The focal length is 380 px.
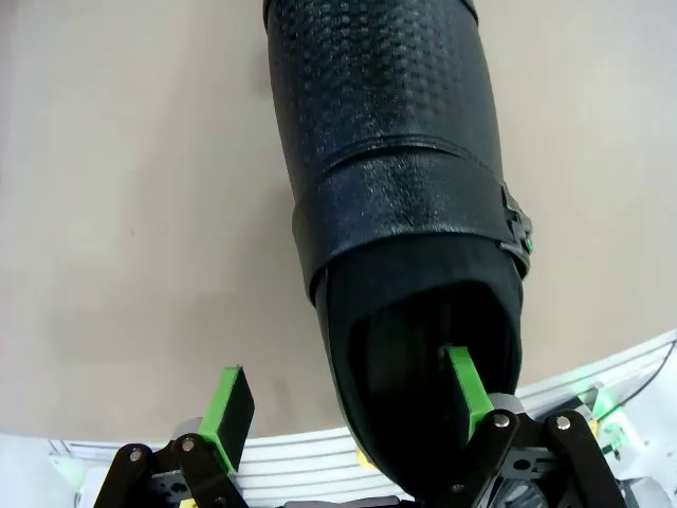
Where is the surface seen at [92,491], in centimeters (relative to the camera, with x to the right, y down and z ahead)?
(-34.5, 32.2, 38.2)

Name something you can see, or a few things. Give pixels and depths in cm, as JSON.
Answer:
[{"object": "shoe", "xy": [397, 212], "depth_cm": 10.2}]

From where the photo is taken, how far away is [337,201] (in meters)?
0.106

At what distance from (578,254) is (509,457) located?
15.9cm

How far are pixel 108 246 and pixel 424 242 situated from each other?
159 millimetres

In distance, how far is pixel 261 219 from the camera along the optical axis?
0.176 metres

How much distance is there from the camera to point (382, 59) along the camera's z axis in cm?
10.4

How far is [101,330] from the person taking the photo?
19.1 cm

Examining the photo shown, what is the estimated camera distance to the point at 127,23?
5.24 inches

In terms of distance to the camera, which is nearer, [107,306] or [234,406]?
[234,406]

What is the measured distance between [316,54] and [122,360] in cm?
19.8

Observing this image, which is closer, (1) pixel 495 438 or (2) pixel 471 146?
(1) pixel 495 438

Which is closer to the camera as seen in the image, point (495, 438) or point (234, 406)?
point (495, 438)

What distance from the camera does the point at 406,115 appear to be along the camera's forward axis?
0.347 ft

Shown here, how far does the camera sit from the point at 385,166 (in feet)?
0.343

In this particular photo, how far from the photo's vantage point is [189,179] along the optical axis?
0.543 ft

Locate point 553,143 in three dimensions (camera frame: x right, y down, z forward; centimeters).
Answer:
(11.1, -6.1, 17.3)

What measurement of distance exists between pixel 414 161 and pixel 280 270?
10.2 cm
